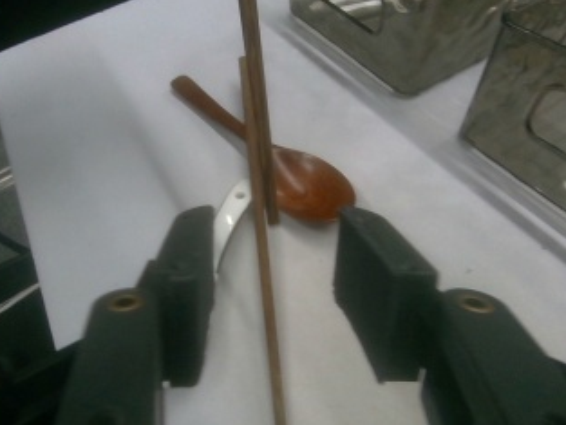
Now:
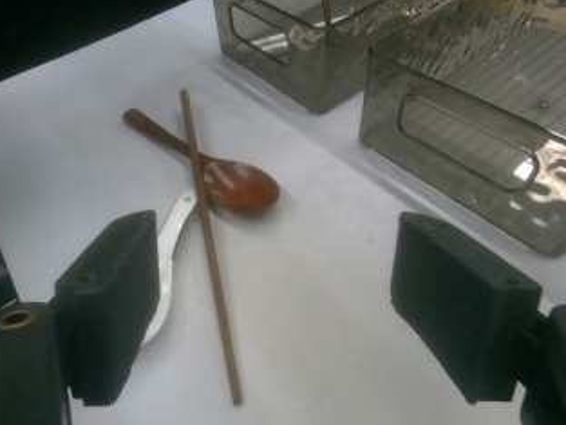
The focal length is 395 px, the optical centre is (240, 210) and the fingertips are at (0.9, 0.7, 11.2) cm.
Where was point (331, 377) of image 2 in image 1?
out of view
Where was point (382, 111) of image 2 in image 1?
[505, 102]
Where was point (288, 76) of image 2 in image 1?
[373, 46]
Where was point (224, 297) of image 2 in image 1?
[275, 324]
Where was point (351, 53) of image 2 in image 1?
[465, 18]
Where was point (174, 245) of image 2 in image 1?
[221, 251]
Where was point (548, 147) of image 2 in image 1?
out of view
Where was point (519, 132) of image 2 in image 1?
out of view
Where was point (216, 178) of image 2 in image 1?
[276, 170]
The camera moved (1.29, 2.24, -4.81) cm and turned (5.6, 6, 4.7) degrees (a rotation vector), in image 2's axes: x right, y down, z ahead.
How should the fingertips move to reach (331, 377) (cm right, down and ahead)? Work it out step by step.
In image 1: out of view, so can't triangulate
Estimated depth ≈ 20.2 cm
Right of the camera = (x - centre x) * depth / focal length = (331 - 240) * 20.2 / 395 = 4.7 cm
Down from the camera = (y - centre y) * depth / focal length = (377 - 210) * 20.2 / 395 = 8.5 cm
From the fingertips = (right, down, depth) - fingertips = (4.7, 8.5, 20.2) - (0.9, 0.7, 11.2) = (3.8, 7.8, 9.0) cm
Is that point where the fingertips would close? no
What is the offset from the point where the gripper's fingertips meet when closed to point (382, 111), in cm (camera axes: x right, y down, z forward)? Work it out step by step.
In image 1: (505, 102)
Lens distortion: small
Corrected for the turn = (505, 102) rotated by (-5.6, -6, -4.7) degrees = (436, 130)
Shift in x = 436 - 382 = 54 px
Pixels from centre = 436 - 240 = 196 px
Depth = (focal length * move right - pixels from centre * move ahead) / shift = (395 * 1.29 - 196 * (-4.81)) / 54 = (509.55 - (-942.76)) / 54 = 1452.31 / 54 = 26.9 cm
Right of the camera = (x - centre x) * depth / focal length = (382 - 240) * 26.9 / 395 = 9.7 cm
Down from the camera = (y - centre y) * depth / focal length = (111 - 210) * 26.9 / 395 = -6.7 cm
From the fingertips = (right, down, depth) - fingertips = (9.7, -6.7, 26.9) - (0.9, 0.7, 11.2) = (8.8, -7.4, 15.7) cm
Is that point where the fingertips would close? no
